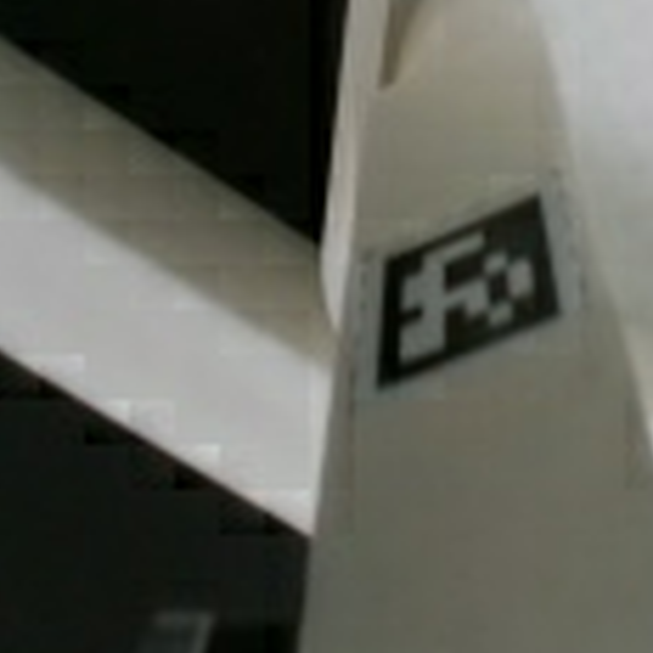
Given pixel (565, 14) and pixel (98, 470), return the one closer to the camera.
pixel (565, 14)
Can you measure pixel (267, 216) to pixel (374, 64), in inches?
1.3 inches
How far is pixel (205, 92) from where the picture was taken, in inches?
7.6 inches
